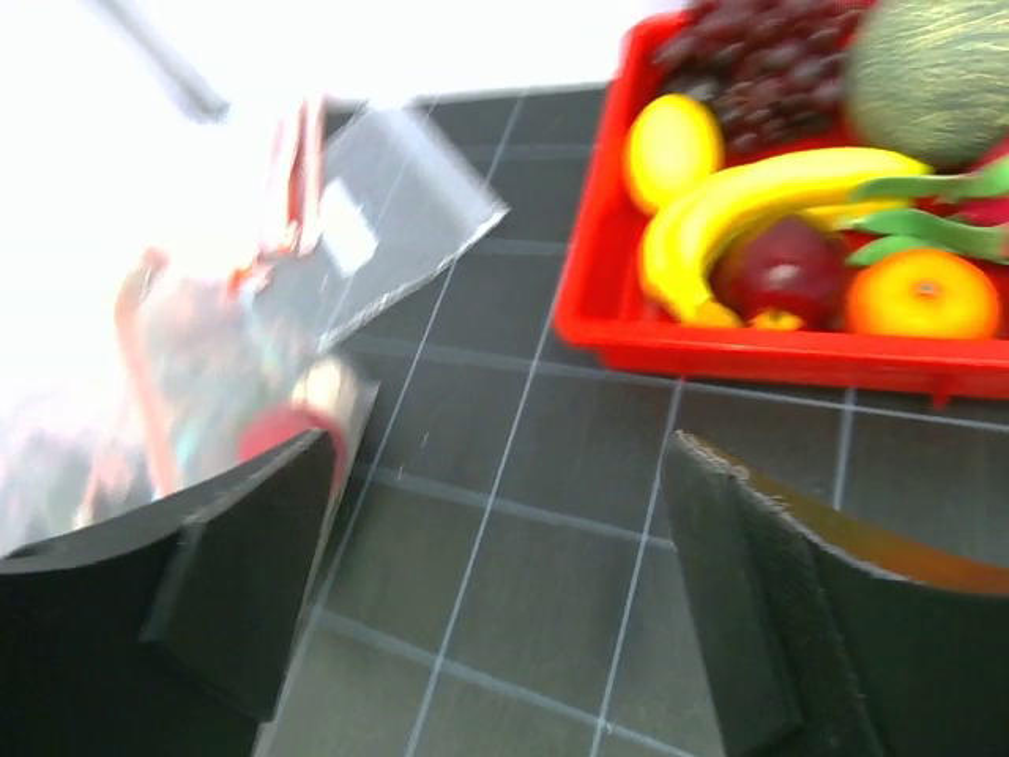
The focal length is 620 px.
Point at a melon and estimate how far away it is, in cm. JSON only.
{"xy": [930, 59], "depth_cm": 34.0}
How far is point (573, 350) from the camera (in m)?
0.462
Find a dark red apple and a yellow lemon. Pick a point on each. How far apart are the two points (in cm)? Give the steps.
Dark red apple: at (782, 276), depth ≈ 35.3 cm
Yellow lemon: at (673, 149), depth ≈ 43.1 cm
Offset across the image ≈ 11.0 cm
Depth offset = 43.1 - 35.3 = 7.8 cm
Distance = √(offset across the image² + depth offset²) = √(11.0² + 7.8²) = 13.5 cm
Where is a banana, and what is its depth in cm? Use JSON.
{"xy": [790, 182], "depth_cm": 38.4}
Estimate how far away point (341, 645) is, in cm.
42.2
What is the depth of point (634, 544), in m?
0.385
